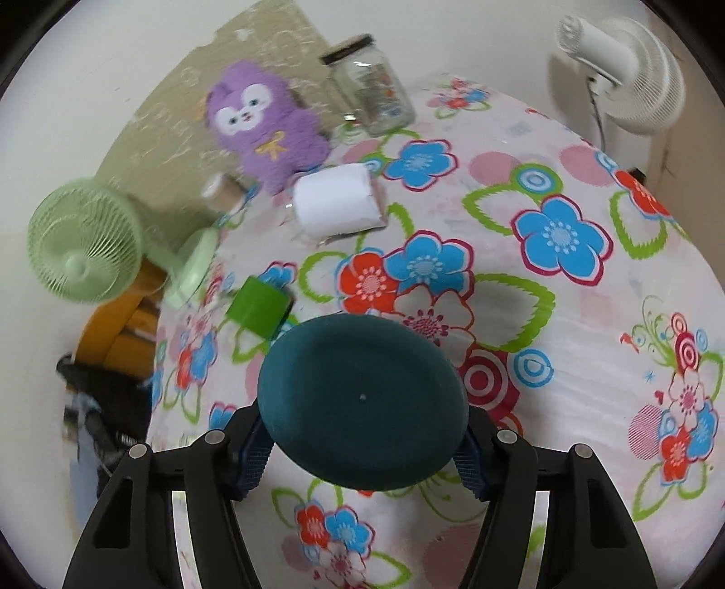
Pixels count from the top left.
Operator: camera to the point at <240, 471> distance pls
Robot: 6.5 cm
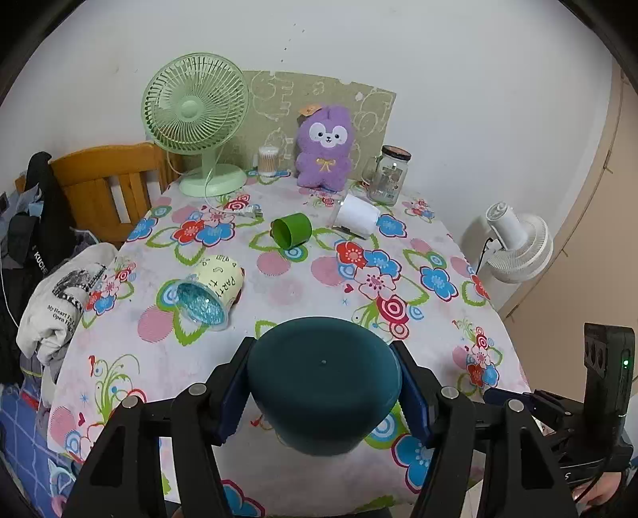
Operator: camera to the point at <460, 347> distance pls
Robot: 31.0 cm
